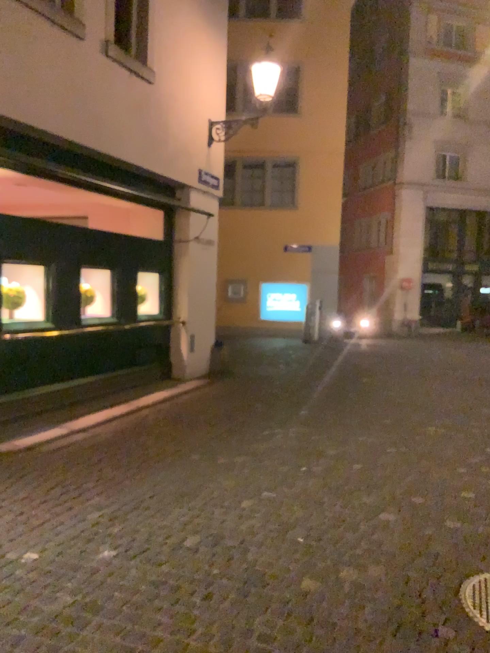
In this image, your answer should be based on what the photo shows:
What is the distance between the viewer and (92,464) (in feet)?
15.4

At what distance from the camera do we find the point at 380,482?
4.28m

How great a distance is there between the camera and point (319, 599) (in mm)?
2689

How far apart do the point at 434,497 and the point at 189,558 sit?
6.32 feet

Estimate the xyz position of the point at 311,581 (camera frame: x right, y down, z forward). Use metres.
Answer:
(0.35, 1.35, 2.84)

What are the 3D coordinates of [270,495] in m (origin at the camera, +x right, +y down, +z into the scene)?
(0.19, 1.28, 4.02)

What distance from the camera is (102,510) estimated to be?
148 inches

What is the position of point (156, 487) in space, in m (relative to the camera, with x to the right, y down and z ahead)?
(-0.67, 1.28, 4.20)

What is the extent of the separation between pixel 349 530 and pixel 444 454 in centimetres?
187

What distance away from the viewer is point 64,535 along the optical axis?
11.1 ft

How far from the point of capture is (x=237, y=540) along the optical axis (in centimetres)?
328

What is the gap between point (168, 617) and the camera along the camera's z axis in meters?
2.53

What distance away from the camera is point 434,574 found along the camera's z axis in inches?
117

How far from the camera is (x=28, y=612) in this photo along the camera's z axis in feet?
8.51
